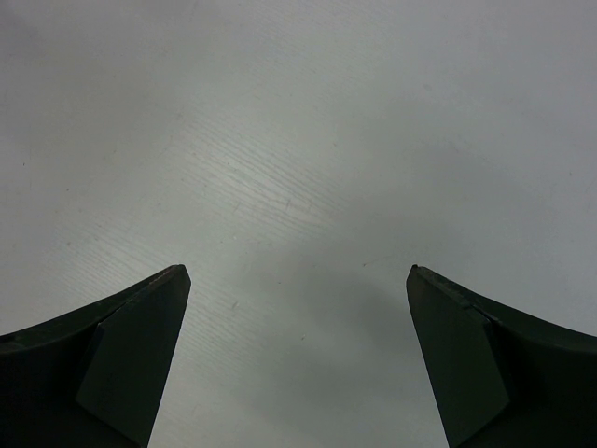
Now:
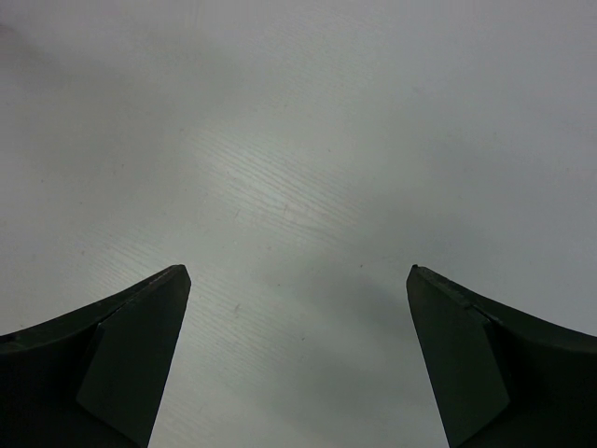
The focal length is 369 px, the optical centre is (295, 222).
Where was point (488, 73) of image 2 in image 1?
[496, 74]
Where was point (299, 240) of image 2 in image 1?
[301, 237]
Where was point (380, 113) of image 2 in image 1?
[387, 109]
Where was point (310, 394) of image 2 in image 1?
[307, 394]
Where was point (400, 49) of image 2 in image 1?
[410, 44]
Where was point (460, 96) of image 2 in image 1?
[468, 96]
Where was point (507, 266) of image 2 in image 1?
[507, 269]
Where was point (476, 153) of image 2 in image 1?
[481, 154]
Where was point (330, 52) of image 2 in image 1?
[339, 43]
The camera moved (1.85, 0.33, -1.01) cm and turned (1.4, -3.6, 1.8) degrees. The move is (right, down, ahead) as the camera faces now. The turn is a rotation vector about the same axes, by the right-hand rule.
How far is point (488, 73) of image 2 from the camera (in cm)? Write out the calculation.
Match in image 1: (496, 74)
Lens distortion: small
Without the rotation = (496, 74) rotated by (-1.4, 3.6, -1.8) degrees = (520, 72)
Disparity in x = 520 - 488 = 32 px
Pixels from centre = 520 - 295 = 225 px
Depth = (focal length · move right - pixels from centre · move ahead) / disparity = (369 · 1.85 - 225 · (-1.01)) / 32 = (682.65 - (-227.25)) / 32 = 909.9 / 32 = 28.4 cm
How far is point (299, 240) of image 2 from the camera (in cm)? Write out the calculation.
Match in image 1: (301, 237)
Lens distortion: small
Without the rotation = (301, 237) rotated by (-1.4, 3.6, -1.8) degrees = (325, 246)
Disparity in x = 325 - 299 = 26 px
Pixels from centre = 325 - 295 = 30 px
Depth = (focal length · move right - pixels from centre · move ahead) / disparity = (369 · 1.85 - 30 · (-1.01)) / 26 = (682.65 - (-30.3)) / 26 = 712.95 / 26 = 27.4 cm
